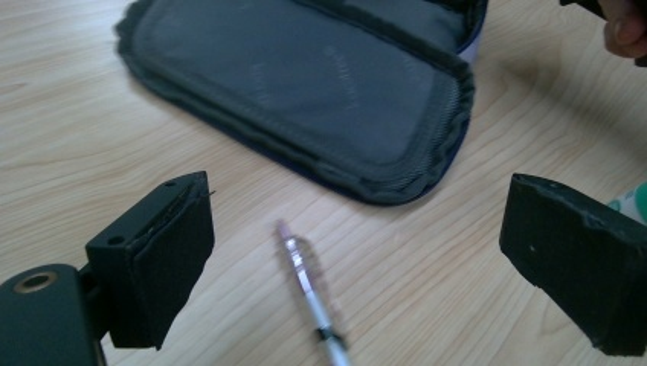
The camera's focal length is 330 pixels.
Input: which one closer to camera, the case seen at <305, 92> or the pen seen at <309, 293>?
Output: the pen
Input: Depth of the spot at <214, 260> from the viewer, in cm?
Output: 15.8 centimetres
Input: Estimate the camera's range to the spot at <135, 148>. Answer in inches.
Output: 7.2 inches
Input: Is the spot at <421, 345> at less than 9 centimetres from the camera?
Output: no
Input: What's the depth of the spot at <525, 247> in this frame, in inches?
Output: 3.4 inches
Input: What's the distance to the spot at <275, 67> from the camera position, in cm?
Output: 20.0 centimetres
